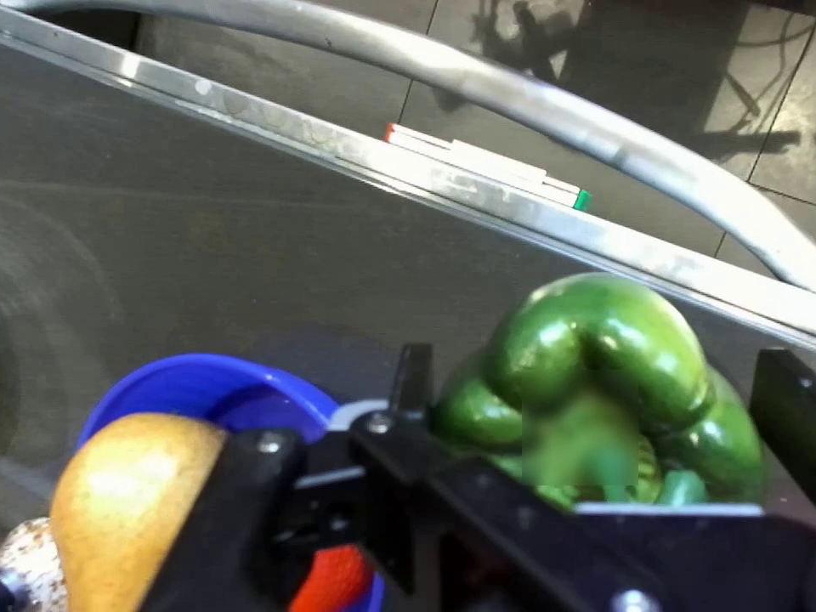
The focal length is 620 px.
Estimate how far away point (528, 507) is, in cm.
8.8
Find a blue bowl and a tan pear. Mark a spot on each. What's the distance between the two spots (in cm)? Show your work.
Blue bowl: at (201, 378), depth ≈ 24.7 cm
Tan pear: at (133, 501), depth ≈ 21.6 cm
Offset in the image plane ≈ 4.0 cm
Depth offset = 24.7 - 21.6 = 3.1 cm
Distance = sqrt(offset in the image plane^2 + depth offset^2) = sqrt(4.0^2 + 3.1^2) = 5.1 cm
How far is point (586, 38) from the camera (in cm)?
107.5
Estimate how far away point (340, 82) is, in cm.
118.0
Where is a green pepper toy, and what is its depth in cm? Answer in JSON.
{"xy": [596, 331], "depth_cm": 13.8}
